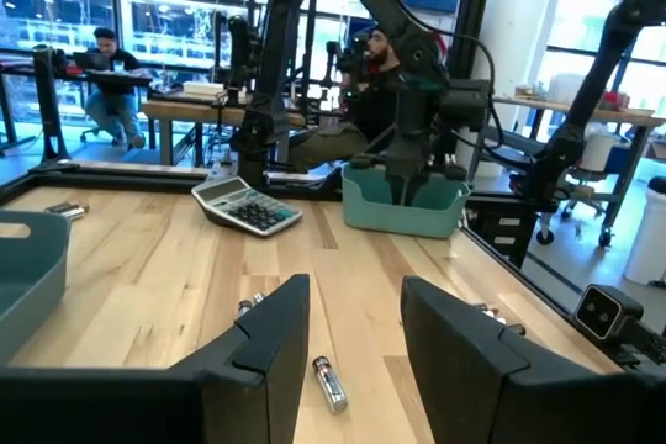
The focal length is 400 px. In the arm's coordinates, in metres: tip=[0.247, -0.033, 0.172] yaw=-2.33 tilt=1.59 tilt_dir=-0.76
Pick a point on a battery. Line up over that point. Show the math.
Battery: pixel (328, 382)
Going straight down, the gripper lands: below the picture
Gap right in the picture ≈ 0.006 m
Gap up in the picture ≈ 0.157 m
Picture right, in the arm's axes = (cos(yaw), sin(yaw)) = (cos(-2.33), sin(-2.33)) = (-0.688, -0.725)
Picture up, in the arm's axes = (-sin(yaw), cos(yaw)) = (0.725, -0.688)
Move = gap right × picture right + gap up × picture up = 0.006 × (-0.688, -0.725) + 0.157 × (0.725, -0.688) = (0.110, -0.112) m
New position = tip + move = (0.247, -0.033) + (0.110, -0.112) = (0.357, -0.145) m
Distance to move = √(0.110² + (-0.112)²) = 0.157 m
Lined up before moving (within 0.02 m)? 0.157 ≥ 0.02, so no
